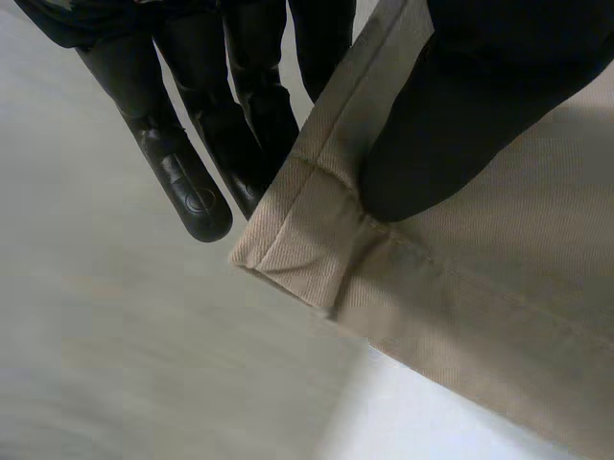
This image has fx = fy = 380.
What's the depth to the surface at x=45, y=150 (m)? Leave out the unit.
0.518
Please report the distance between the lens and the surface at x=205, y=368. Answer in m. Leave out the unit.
0.563
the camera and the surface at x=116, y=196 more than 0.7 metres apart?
No.
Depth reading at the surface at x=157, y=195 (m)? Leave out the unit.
0.547
